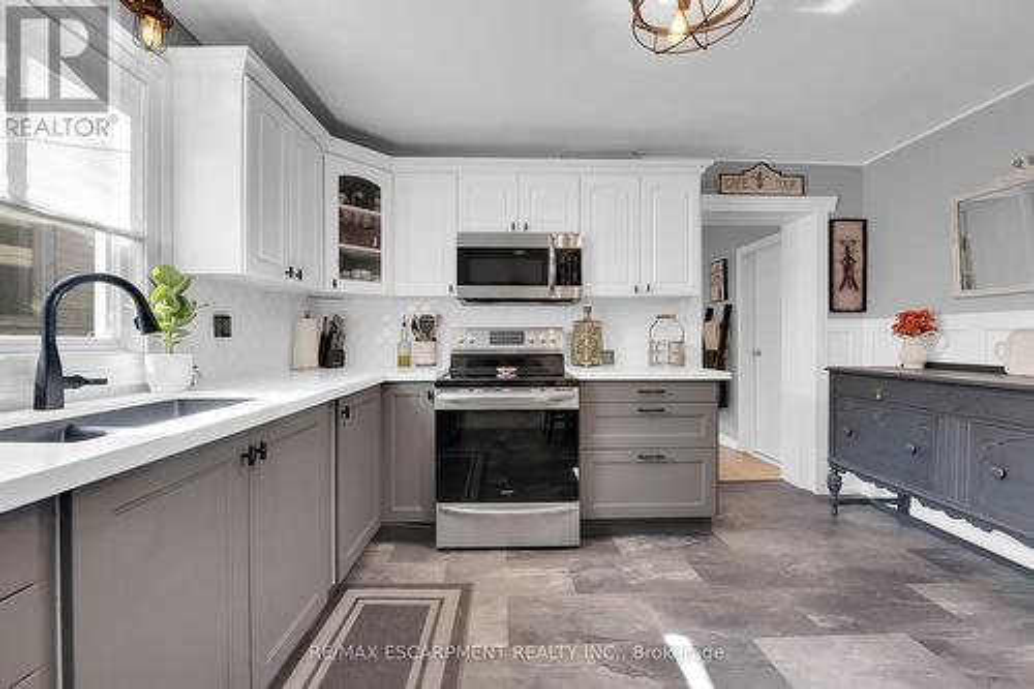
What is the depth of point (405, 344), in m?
3.430
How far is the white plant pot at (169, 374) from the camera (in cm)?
185.7
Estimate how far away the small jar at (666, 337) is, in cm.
351.6
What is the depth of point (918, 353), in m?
3.047
